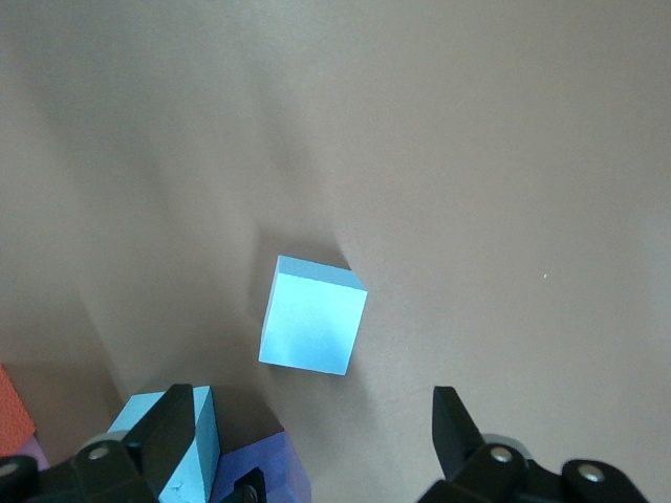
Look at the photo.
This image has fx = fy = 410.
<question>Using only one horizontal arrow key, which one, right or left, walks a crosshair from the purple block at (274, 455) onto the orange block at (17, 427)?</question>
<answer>Left.</answer>
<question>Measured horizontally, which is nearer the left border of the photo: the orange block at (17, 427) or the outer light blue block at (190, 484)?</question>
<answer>The orange block.</answer>
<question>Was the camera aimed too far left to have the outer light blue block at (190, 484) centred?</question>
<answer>No.</answer>
